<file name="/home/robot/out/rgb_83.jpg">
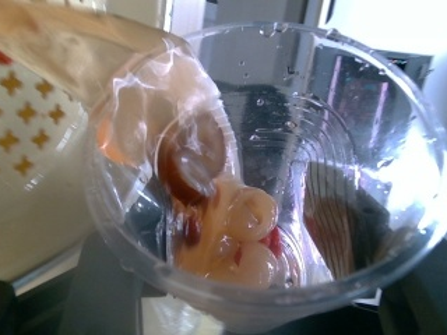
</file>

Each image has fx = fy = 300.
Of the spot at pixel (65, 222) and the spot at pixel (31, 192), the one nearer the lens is the spot at pixel (31, 192).
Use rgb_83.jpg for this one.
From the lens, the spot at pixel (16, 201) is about 22.5 cm away.
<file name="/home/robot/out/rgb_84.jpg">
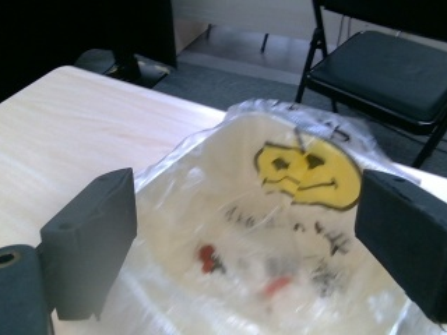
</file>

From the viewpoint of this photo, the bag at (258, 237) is 31.2 cm away.
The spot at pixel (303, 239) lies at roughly 29.7 cm from the camera.
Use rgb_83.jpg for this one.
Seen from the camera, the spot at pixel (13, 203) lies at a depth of 22.3 cm.
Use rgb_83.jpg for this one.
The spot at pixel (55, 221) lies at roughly 26.4 cm from the camera.
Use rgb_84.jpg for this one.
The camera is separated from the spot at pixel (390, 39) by 104.1 cm.
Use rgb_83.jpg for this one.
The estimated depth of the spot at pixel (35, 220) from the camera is 24.5 cm.
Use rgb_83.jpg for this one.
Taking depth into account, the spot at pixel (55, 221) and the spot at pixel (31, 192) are 4.1 cm apart.
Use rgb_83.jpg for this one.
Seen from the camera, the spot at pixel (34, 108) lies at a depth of 22.2 cm.
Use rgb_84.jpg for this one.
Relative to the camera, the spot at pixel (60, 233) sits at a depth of 6.3 cm.
